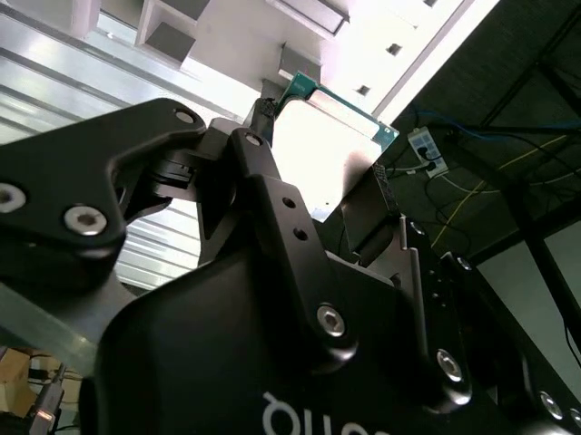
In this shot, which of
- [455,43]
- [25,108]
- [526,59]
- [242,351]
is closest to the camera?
[242,351]

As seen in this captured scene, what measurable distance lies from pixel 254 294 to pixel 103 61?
0.31m

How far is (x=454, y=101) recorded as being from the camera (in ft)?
3.83

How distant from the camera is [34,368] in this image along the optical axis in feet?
4.27

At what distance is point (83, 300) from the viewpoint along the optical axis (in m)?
0.06

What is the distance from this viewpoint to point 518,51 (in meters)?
1.03

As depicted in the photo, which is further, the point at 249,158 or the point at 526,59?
the point at 526,59

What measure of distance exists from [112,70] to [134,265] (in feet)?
1.03

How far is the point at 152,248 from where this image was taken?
500mm

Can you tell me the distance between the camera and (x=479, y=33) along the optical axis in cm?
100.8

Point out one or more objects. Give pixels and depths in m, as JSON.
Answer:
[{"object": "cpu", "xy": [338, 136], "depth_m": 0.141}]

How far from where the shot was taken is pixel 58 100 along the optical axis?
1.080 ft

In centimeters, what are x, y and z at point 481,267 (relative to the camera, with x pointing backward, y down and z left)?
(-173.9, 25.1, -93.9)

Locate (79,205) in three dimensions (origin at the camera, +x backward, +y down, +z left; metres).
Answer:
(-0.064, -0.002, 0.037)

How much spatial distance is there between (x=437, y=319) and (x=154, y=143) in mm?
81

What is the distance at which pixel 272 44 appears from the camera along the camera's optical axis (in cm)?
27.3

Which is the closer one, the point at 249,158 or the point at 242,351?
the point at 242,351

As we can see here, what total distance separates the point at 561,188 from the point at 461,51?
76.1 centimetres
